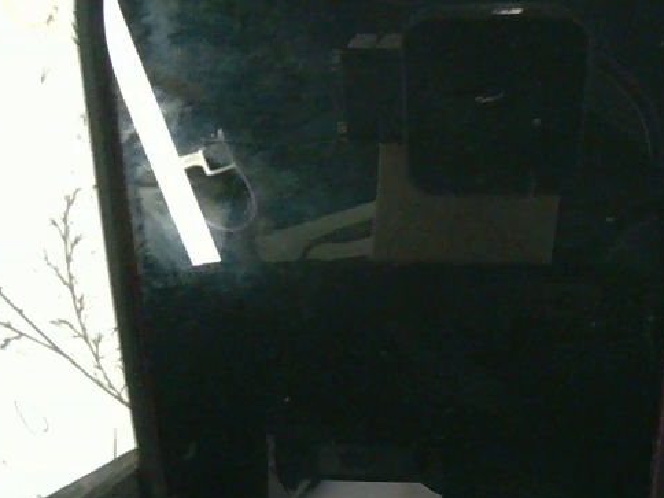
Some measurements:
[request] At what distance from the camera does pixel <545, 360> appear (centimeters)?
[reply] approx. 8.2 centimeters
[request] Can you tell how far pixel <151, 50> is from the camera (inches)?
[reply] approx. 3.3 inches
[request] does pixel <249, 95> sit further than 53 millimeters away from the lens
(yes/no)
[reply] yes
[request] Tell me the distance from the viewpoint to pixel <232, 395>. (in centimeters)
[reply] approx. 9.0 centimeters
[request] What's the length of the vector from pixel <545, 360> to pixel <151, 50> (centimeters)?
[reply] approx. 6.9 centimeters
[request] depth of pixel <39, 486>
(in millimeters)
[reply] approx. 106 millimeters
